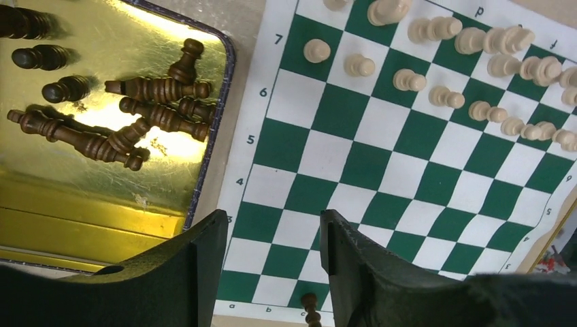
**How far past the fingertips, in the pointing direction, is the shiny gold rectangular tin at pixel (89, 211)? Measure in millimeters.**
~45 mm.

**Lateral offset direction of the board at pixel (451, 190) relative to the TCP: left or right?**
Right.

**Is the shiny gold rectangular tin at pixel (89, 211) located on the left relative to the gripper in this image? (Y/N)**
Y.

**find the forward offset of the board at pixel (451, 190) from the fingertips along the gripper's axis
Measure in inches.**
~3.3 in.

